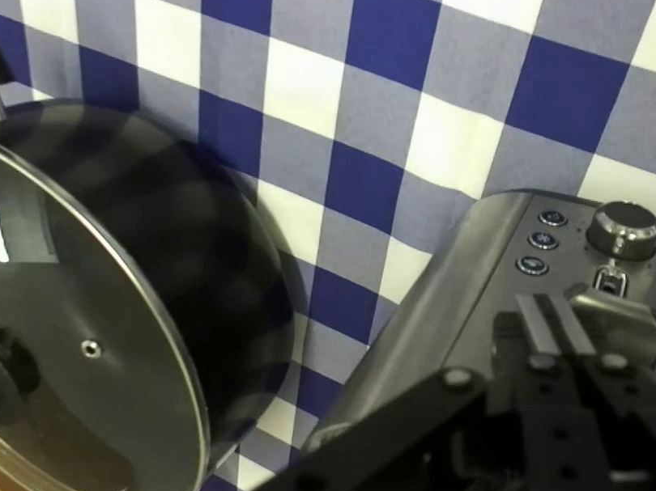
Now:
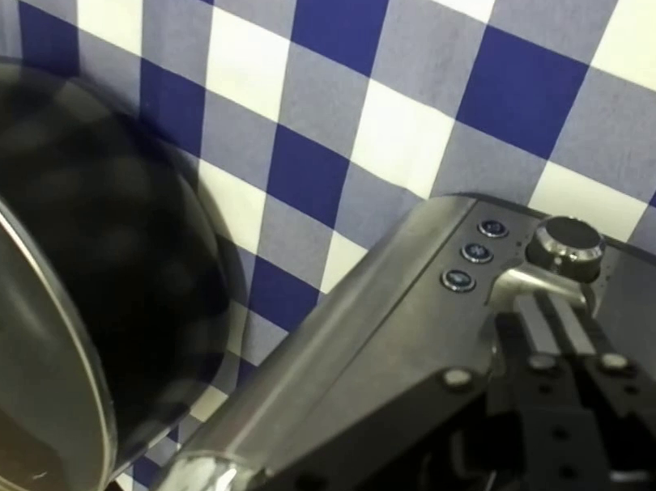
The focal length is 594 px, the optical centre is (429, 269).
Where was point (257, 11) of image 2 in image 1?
[312, 39]
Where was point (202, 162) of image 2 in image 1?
[261, 182]
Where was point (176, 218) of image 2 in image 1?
[243, 235]
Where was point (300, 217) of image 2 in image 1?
[358, 226]
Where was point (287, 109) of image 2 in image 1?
[342, 126]
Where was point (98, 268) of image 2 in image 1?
[186, 285]
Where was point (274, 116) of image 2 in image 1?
[330, 134]
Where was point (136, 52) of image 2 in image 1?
[194, 84]
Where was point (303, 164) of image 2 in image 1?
[359, 176]
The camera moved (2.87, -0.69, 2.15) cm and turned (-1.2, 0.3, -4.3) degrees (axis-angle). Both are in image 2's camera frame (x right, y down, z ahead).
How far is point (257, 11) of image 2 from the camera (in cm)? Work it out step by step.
Match in image 1: (312, 39)
Lens distortion: small
With the camera's turn undone = (312, 39) rotated by (1.2, -0.3, 4.3) degrees = (326, 16)
Parallax in x = 326 - 257 = 69 px
Pixels from centre = 326 - 429 = -103 px
Depth = (focal length * move right - pixels from centre * move ahead) / parallax = (594 * 2.87 - (-103) * 2.15) / 69 = (1704.78 - (-221.45)) / 69 = 1926.23 / 69 = 27.9 cm
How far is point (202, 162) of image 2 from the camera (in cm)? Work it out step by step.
Match in image 1: (261, 182)
Lens distortion: small
With the camera's turn undone = (261, 182) rotated by (1.2, -0.3, 4.3) degrees = (265, 157)
Parallax in x = 265 - 202 = 63 px
Pixels from centre = 265 - 429 = -164 px
Depth = (focal length * move right - pixels from centre * move ahead) / parallax = (594 * 2.87 - (-164) * 2.15) / 63 = (1704.78 - (-352.6)) / 63 = 2057.38 / 63 = 32.7 cm
